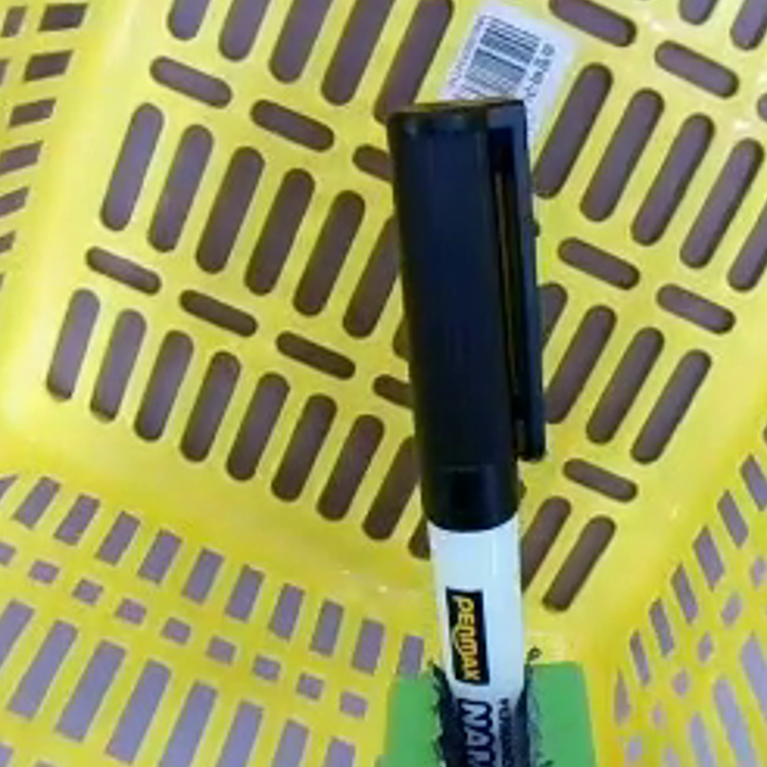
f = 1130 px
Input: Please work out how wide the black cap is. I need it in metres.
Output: To grasp the black cap, the gripper must open about 0.014 meters.
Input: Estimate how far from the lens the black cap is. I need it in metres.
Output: In camera coordinates, the black cap has a depth of 0.115 meters.
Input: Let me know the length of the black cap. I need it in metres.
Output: The overall length of the black cap works out to 0.048 meters.
